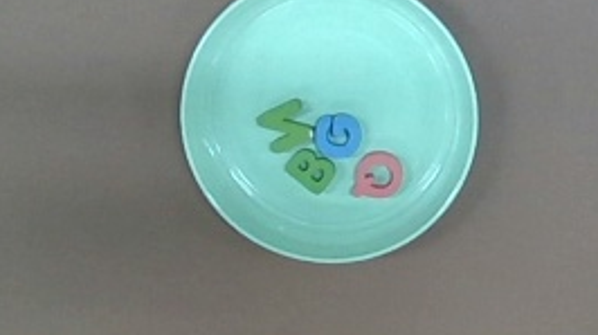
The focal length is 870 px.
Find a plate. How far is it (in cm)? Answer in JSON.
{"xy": [327, 106], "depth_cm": 60.0}
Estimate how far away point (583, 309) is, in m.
0.628
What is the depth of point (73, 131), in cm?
61.0
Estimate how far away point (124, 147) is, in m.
0.612
